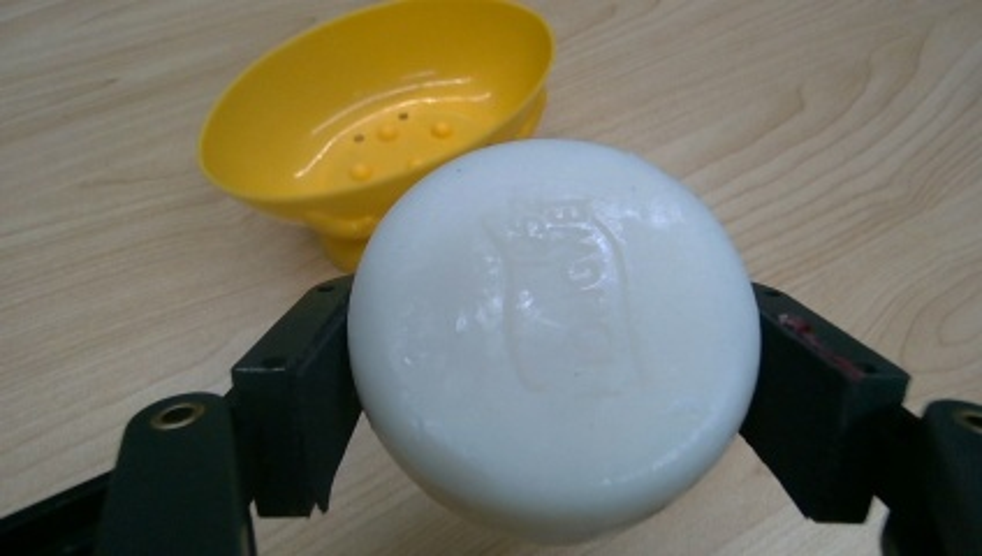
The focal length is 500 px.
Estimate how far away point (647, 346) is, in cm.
7.0
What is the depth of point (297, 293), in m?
0.189
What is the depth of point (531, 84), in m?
0.184
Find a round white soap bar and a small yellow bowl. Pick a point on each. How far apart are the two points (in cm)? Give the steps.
Round white soap bar: pixel (554, 330), depth ≈ 7.0 cm
Small yellow bowl: pixel (406, 86), depth ≈ 20.0 cm
Difference across the image ≈ 9.4 cm
Depth difference = 20.0 − 7.0 = 13.0 cm
Straight-line distance = √(difference across the image² + depth difference²) = √(9.4² + 13.0²) = 16.0 cm
